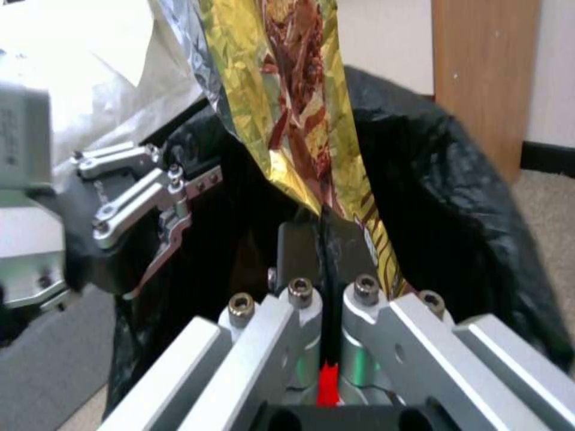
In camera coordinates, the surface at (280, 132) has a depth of 0.124 m.
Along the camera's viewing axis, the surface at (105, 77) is 0.516 m out.
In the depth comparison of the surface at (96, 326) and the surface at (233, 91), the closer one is the surface at (233, 91).
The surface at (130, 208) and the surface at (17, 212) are 0.056 m apart.
